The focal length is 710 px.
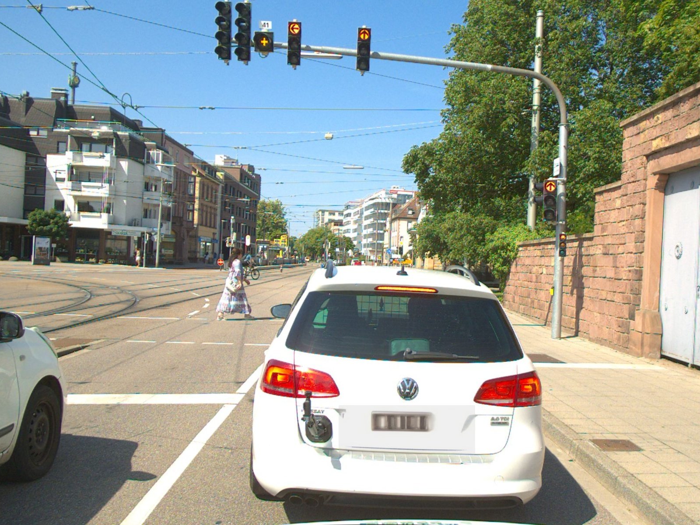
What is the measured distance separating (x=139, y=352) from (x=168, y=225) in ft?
235

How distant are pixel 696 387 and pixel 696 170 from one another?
365 cm

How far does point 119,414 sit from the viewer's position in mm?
6774

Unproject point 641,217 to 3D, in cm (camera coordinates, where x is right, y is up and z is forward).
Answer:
(494, 72, 1179)

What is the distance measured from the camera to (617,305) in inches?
506

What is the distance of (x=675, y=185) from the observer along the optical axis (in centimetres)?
1119

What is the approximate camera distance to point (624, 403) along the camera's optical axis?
23.7ft

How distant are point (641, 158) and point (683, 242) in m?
1.80

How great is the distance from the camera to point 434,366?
3678 millimetres

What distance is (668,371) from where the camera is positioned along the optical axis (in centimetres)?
975

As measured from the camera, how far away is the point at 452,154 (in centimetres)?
2571

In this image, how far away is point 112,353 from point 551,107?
2258cm

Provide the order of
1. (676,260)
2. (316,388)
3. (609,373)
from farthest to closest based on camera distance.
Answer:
1. (676,260)
2. (609,373)
3. (316,388)

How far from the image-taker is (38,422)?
478cm

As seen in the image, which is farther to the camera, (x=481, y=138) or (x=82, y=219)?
(x=82, y=219)

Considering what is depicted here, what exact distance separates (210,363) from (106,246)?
214 feet

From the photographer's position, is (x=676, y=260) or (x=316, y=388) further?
(x=676, y=260)

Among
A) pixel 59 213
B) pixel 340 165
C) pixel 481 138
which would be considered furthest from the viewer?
pixel 59 213

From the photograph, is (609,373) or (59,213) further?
(59,213)

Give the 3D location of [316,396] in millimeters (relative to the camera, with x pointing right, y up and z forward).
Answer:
(-174, -658, 3669)

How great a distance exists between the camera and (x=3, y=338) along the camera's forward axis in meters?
4.19

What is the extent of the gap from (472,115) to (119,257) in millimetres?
55550

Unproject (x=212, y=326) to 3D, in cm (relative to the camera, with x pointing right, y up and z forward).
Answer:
(-288, -128, 1503)
